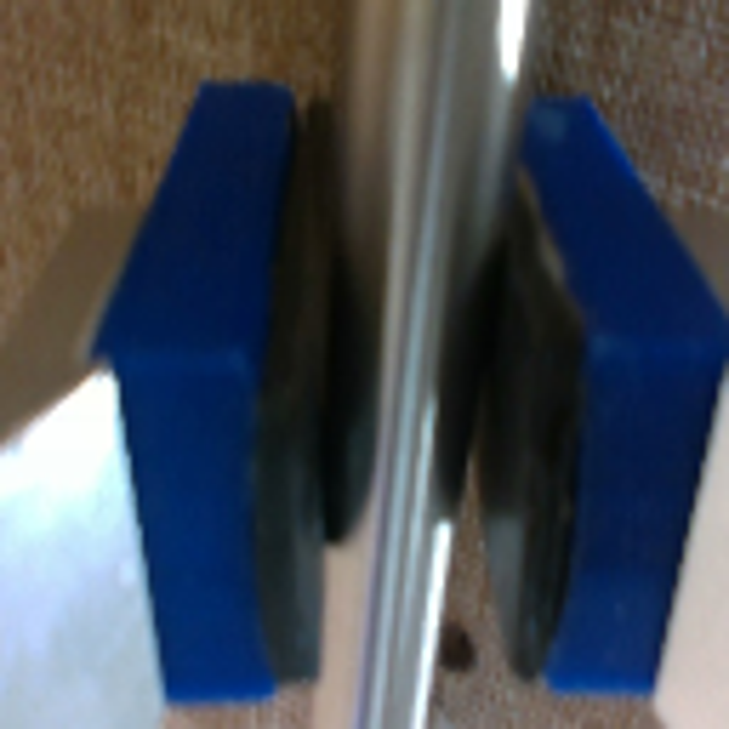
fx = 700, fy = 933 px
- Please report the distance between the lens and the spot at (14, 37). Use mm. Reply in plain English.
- The spot at (14, 37) has a depth from the camera of 219 millimeters.
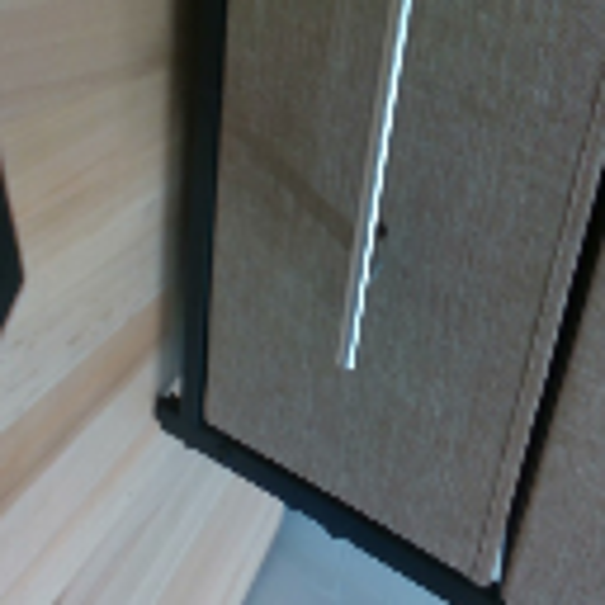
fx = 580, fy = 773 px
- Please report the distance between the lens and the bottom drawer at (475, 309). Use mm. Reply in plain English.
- The bottom drawer at (475, 309) has a depth from the camera of 308 millimeters.
